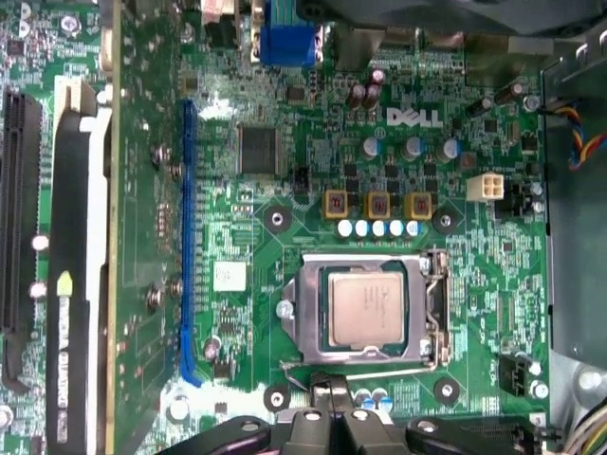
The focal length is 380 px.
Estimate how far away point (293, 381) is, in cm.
15.6
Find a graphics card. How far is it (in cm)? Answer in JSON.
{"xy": [71, 285], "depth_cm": 8.3}
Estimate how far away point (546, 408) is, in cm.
17.0
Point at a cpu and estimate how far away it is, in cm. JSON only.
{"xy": [369, 305], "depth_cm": 15.6}
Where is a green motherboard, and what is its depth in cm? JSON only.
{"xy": [285, 153], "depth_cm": 16.1}
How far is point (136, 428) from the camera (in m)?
0.096
